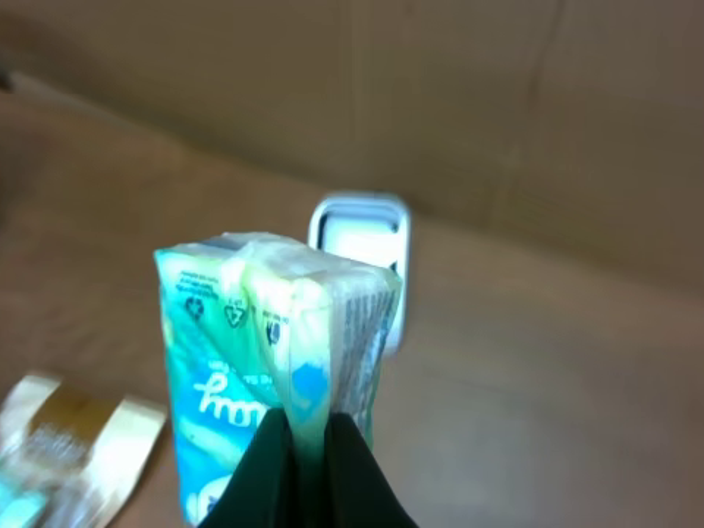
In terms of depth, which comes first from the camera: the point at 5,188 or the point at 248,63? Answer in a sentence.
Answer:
Out of the point at 5,188 and the point at 248,63, closest to the camera is the point at 248,63.
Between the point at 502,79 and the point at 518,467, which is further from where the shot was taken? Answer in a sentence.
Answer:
In this photo, of the point at 518,467 and the point at 502,79, the more distant one is the point at 518,467.
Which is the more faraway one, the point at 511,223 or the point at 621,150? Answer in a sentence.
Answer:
Of the two, the point at 511,223 and the point at 621,150, the farther is the point at 511,223.
